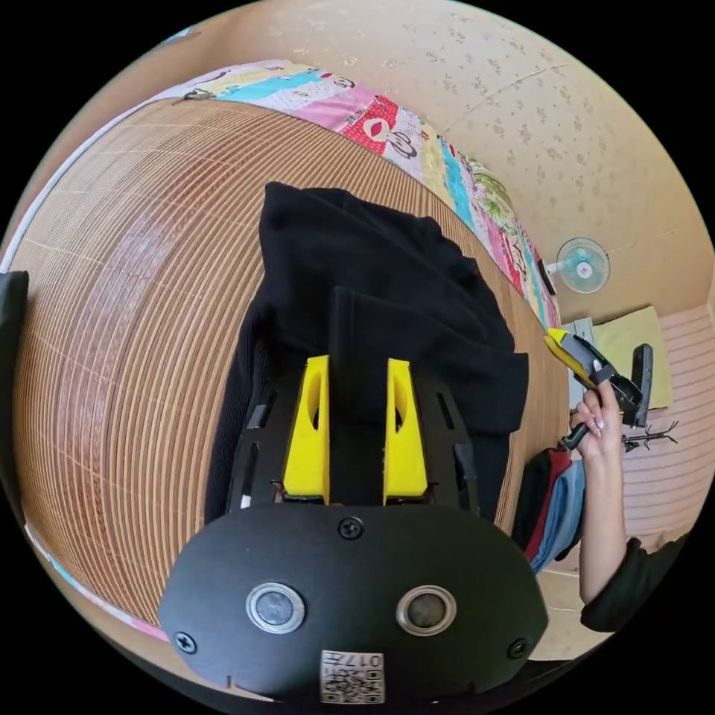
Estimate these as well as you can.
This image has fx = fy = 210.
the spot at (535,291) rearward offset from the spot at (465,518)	0.537 metres.
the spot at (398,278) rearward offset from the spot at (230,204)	0.072 metres.
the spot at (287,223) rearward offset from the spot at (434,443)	0.070 metres.
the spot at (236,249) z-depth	0.125 metres.
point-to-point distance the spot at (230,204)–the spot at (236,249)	0.052 metres.
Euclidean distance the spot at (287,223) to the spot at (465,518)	0.212 metres.
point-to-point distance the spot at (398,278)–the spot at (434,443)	0.166 metres.
